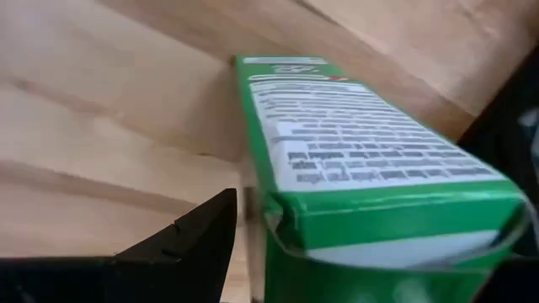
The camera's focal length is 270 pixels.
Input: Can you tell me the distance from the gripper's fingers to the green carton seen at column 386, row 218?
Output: roughly 0.065m
